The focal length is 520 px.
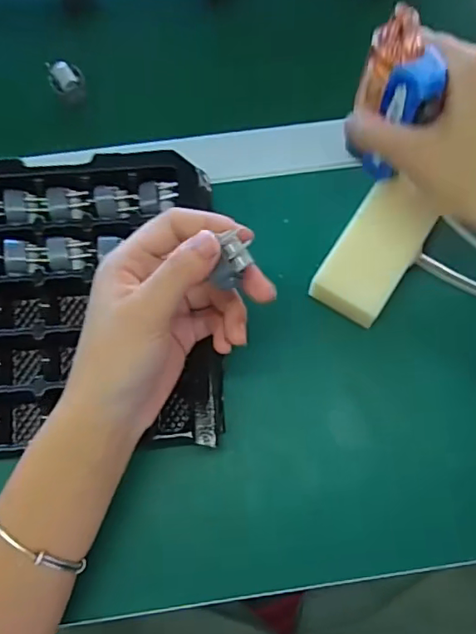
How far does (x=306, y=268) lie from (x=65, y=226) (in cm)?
17.2

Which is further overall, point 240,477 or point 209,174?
point 209,174

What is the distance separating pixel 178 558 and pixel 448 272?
0.872 ft

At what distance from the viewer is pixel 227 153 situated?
0.42 meters

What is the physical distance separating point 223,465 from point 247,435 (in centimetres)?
2.6

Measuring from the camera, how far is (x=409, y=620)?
0.42 metres

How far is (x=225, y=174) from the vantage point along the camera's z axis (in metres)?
0.41

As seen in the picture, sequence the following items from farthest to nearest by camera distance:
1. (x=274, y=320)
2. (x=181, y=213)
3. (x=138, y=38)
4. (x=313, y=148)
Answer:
(x=138, y=38)
(x=313, y=148)
(x=274, y=320)
(x=181, y=213)

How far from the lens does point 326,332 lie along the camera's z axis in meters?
0.37

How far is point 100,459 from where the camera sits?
27.6 cm

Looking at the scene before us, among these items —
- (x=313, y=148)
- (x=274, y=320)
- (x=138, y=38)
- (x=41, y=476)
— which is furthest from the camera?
(x=138, y=38)

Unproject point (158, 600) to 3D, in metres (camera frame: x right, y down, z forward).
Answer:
(-0.050, 0.178, 0.309)

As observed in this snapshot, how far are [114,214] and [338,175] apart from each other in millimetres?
170

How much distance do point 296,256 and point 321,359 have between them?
0.271ft

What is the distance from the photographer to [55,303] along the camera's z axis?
1.210 ft

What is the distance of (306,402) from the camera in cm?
35.5

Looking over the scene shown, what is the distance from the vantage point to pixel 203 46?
51.1 cm

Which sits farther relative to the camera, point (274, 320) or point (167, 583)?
point (274, 320)

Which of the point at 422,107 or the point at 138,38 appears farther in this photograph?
the point at 138,38

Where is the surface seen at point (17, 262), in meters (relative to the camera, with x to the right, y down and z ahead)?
(-0.151, -0.035, 0.369)

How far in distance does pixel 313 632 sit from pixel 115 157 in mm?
421

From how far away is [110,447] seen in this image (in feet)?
0.91

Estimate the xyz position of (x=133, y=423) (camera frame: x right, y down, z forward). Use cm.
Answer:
(-5.8, 6.0, 28.5)
